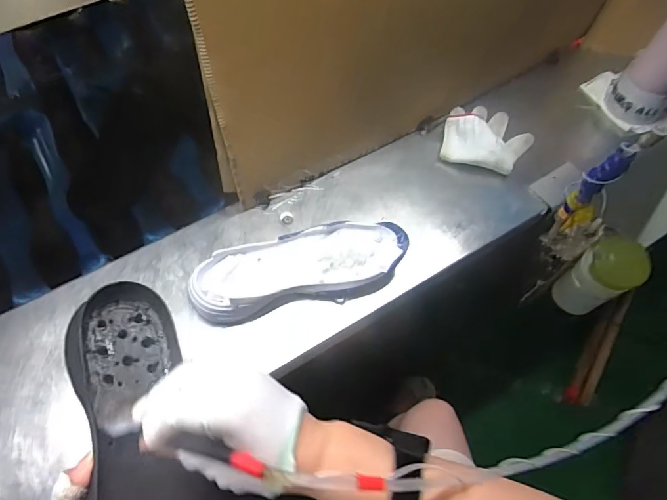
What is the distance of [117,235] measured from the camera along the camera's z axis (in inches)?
25.27

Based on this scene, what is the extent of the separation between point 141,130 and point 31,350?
330 mm

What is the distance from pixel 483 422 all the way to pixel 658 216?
0.644 meters

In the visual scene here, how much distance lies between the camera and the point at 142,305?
16.36 inches

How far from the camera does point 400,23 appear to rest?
66.2 centimetres

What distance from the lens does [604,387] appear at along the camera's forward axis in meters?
1.307

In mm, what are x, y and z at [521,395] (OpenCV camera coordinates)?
(499, 388, 1245)

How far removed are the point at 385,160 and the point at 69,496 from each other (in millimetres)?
567

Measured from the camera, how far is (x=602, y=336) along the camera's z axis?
4.939 feet

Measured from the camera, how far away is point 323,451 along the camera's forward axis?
313mm

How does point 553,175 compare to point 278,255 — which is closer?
point 278,255

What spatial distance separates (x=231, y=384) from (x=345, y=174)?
16.89 inches

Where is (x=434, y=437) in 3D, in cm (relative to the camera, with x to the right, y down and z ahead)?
(15.1, 28.4, 69.3)

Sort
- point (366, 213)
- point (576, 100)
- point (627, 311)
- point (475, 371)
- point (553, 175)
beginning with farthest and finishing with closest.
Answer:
point (627, 311), point (475, 371), point (576, 100), point (553, 175), point (366, 213)

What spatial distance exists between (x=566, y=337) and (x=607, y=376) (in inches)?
12.75

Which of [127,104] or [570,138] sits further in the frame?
[570,138]

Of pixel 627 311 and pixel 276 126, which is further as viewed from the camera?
pixel 627 311

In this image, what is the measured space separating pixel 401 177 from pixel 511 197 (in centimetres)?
16.4

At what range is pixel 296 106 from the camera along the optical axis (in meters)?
0.698

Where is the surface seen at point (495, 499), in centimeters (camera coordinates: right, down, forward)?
(10.4, 16.2, 30.1)

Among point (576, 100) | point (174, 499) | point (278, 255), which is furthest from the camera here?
point (576, 100)

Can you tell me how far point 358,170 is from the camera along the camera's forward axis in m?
0.681

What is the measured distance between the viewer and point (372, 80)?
0.678 metres
